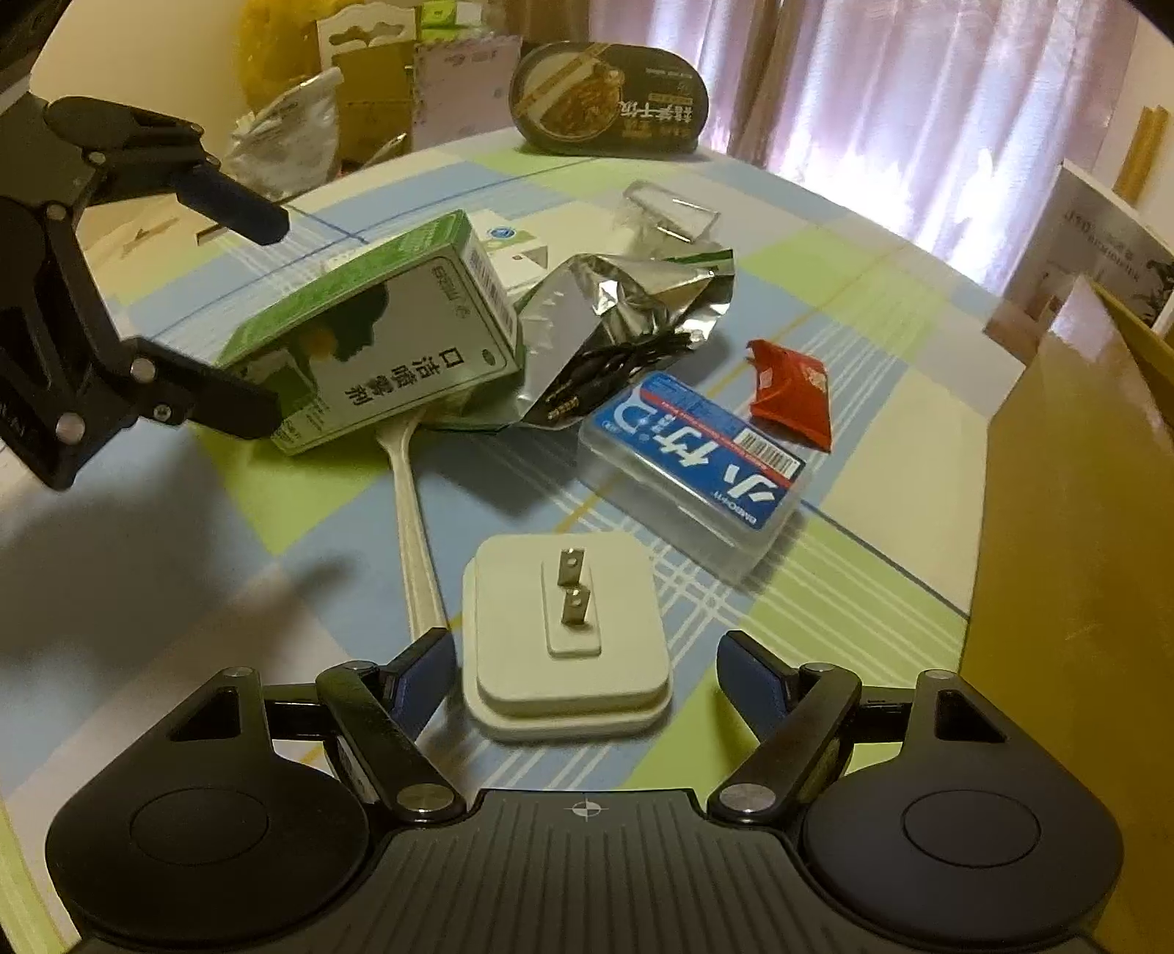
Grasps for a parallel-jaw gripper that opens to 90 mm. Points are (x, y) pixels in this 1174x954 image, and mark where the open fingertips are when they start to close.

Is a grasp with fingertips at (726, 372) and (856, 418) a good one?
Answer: Yes

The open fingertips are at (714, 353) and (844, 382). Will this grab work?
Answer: No

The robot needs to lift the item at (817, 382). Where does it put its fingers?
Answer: [[739, 382], [840, 409]]

